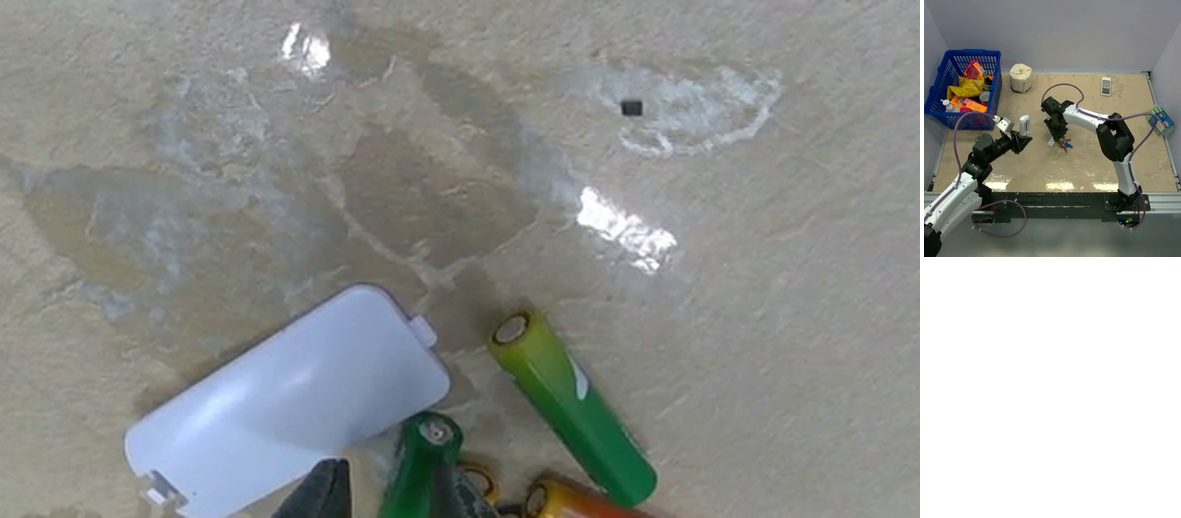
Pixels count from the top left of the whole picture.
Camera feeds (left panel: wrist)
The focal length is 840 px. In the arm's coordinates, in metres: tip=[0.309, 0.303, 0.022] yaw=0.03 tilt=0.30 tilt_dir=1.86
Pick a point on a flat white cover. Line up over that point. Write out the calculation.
Flat white cover: at (285, 399)
Going straight down, the gripper lands at: (393, 440)
Error right in the image ≈ -0.020 m
Error up in the image ≈ 0.012 m
Image right, in the arm's axes = (cos(yaw), sin(yaw)) = (cos(0.03), sin(0.03)) = (1.000, 0.030)
Image up, in the arm's axes = (-sin(yaw), cos(yaw)) = (-0.030, 1.000)
Move = error right × image right + error up × image up = -0.020 × (1.000, 0.030) + 0.012 × (-0.030, 1.000) = (-0.020, 0.011) m
New position = tip + move = (0.309, 0.303) + (-0.020, 0.011) = (0.289, 0.314) m
Distance to move = √((-0.020)² + 0.011²) = 0.023 m
Lined up to begin with (within 0.02 m)? 0.023 ≥ 0.02, so no
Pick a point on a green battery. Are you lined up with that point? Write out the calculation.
Green battery: at (406, 499)
Going straight down, the gripper lands at: (393, 440)
Error right in the image ≈ 0.003 m
Error up in the image ≈ -0.009 m
Image right, in the arm's axes = (cos(yaw), sin(yaw)) = (cos(0.03), sin(0.03)) = (1.000, 0.030)
Image up, in the arm's axes = (-sin(yaw), cos(yaw)) = (-0.030, 1.000)
Move = error right × image right + error up × image up = 0.003 × (1.000, 0.030) + (-0.009) × (-0.030, 1.000) = (0.003, -0.009) m
New position = tip + move = (0.309, 0.303) + (0.003, -0.009) = (0.312, 0.294) m
Distance to move = √(0.003² + (-0.009)²) = 0.009 m
Lined up (within 0.02 m)? 0.009 < 0.02, so yes
